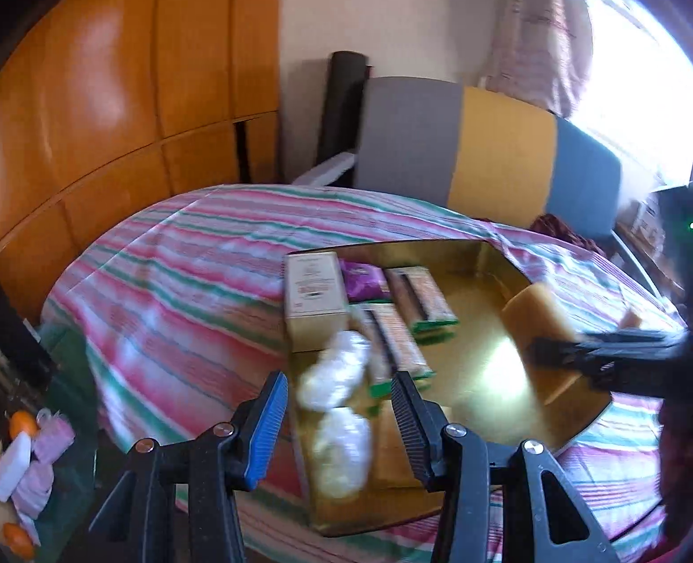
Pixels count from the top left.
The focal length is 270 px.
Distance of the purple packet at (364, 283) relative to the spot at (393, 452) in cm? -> 18.0 cm
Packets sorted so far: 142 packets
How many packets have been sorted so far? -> So far, 142 packets have been sorted.
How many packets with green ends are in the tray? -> There are two packets with green ends.
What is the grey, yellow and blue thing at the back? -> A padded backrest
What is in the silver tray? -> The tray is gold, with boxes and packets inside.
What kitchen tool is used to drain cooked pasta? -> A colander
